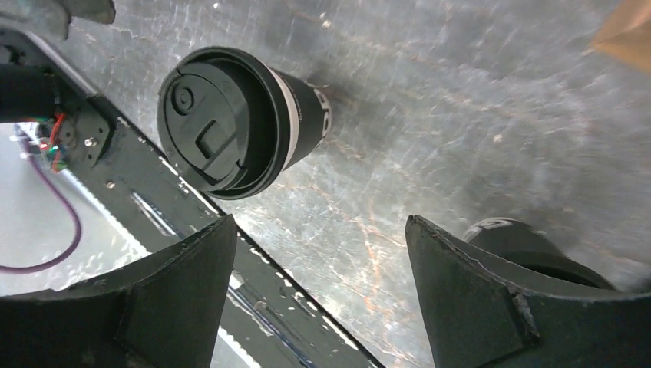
> What is the forward (approach-axis) distance from the jaw tips to the lid seen at [206, 119]? In millimeters, please.
61 mm.
> How far are you from the brown paper bag seen at [622, 38]? Measure from the fingertips. In millimeters, please.
229 mm.
> How far left or right should I steer the arm to line up with the lid seen at [206, 119]? In millimeters, please.
Left by 62 mm.
